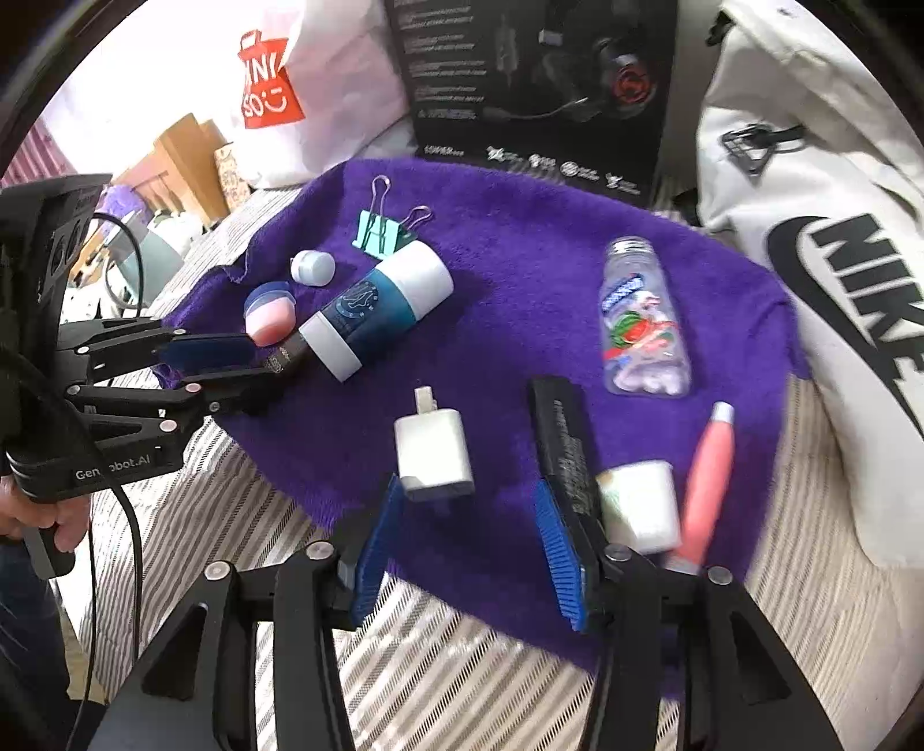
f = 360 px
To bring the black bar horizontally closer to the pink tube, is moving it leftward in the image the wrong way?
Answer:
yes
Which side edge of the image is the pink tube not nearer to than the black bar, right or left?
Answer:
left
